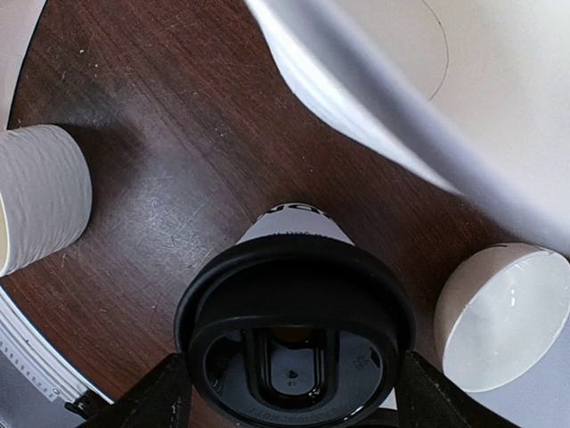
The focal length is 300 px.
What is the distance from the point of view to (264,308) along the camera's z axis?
76mm

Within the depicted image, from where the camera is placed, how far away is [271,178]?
0.640 feet

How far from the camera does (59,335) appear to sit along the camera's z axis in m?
0.240

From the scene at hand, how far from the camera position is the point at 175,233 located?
8.11 inches

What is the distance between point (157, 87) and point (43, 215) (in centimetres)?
11.2

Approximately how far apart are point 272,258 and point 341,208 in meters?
0.119

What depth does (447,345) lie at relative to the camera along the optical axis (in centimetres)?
15.3

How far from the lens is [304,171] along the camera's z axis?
19.3 cm

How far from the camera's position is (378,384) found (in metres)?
0.084

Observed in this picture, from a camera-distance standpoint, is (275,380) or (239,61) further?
(239,61)

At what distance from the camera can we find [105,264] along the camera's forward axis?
0.215 m

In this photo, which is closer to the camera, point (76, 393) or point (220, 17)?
point (220, 17)

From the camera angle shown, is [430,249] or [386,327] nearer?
[386,327]

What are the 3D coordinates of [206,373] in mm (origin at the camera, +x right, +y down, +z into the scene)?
(-27, 52, 85)

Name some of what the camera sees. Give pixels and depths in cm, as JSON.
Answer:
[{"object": "lidded cup", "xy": [294, 294], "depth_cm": 8.0}]

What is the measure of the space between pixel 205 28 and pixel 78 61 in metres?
0.106

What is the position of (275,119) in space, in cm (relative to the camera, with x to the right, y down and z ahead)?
(-0.9, -5.9, 18.5)

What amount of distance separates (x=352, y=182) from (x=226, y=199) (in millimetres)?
84
